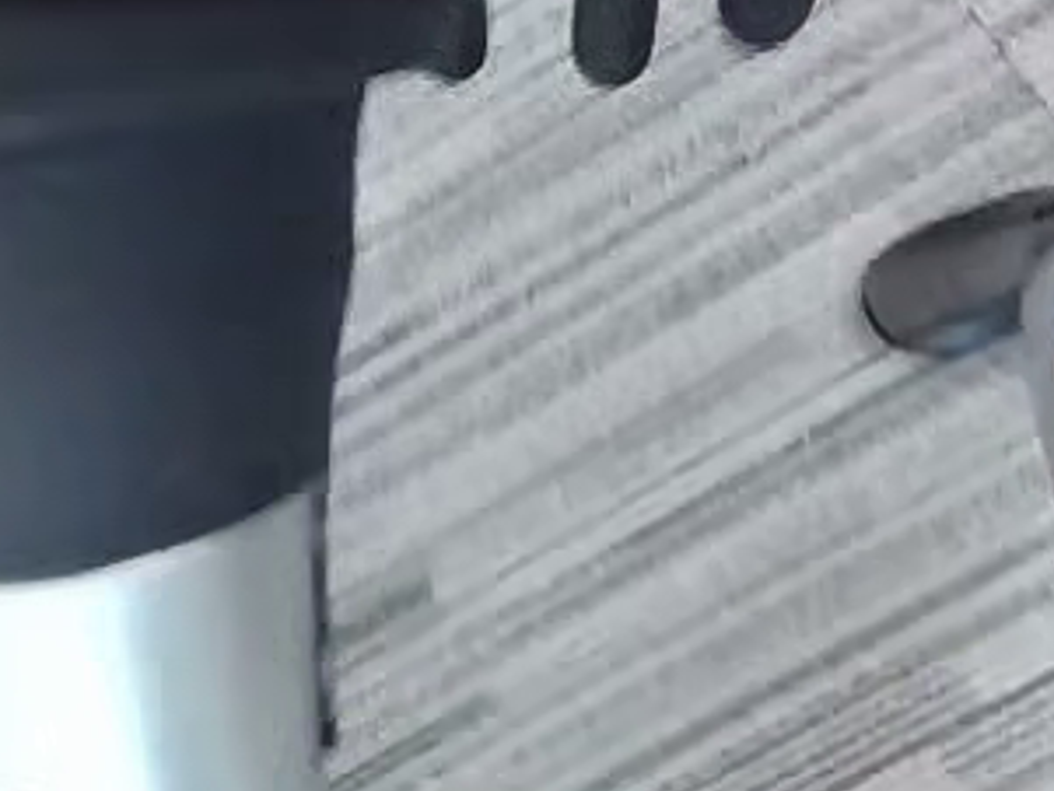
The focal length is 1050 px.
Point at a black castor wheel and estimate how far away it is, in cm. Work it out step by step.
Pixel: (943, 288)
Edges: (964, 215), (1007, 337)
Apparent span = √((1007 − 964)² + (337 − 215)²) = 129 px
True span ≈ 6.6 cm
Depth = focal length × true span ÷ apparent span = 1050 × 6.6 ÷ 129 = 53.7 cm
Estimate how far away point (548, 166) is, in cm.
61.1
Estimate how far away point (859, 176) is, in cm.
57.2
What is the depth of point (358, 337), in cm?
62.4
